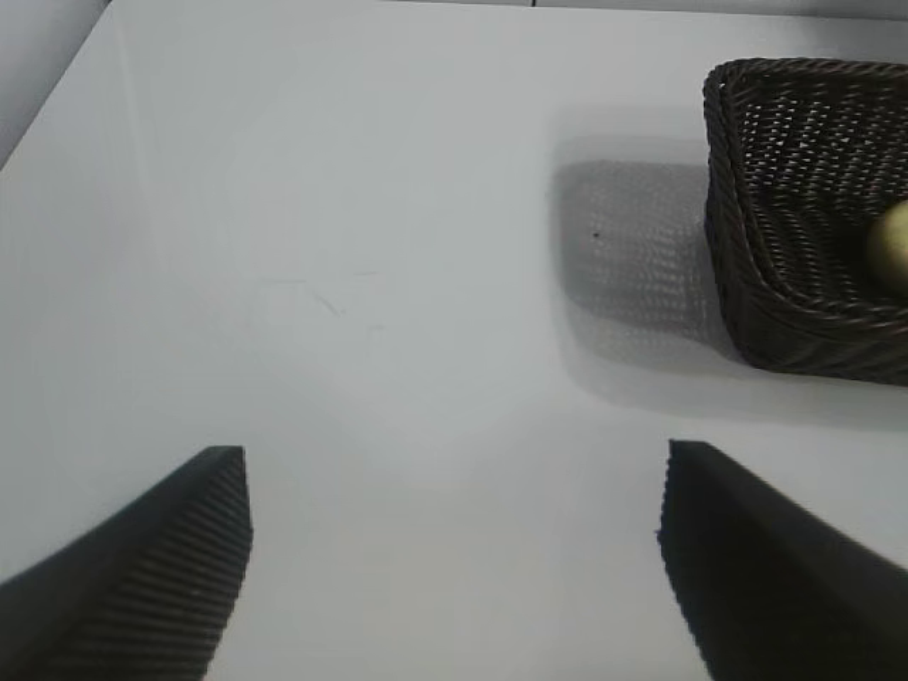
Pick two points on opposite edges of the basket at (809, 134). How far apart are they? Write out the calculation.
True size ≈ 18.5 cm
Opposite edges: (806, 60), (806, 373)
Size in the image = 373 - 60 = 313 px
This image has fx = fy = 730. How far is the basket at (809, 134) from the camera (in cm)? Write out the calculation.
Depth = focal length · true size / size in the image = 730 · 18.5 / 313 = 43.1 cm
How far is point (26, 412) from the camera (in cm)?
38.3
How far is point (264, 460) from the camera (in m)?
0.374
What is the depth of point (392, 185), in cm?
50.6
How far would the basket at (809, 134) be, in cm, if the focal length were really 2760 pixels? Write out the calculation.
Depth = focal length · true size / size in the image = 2760 · 18.5 / 313 = 163.1 cm
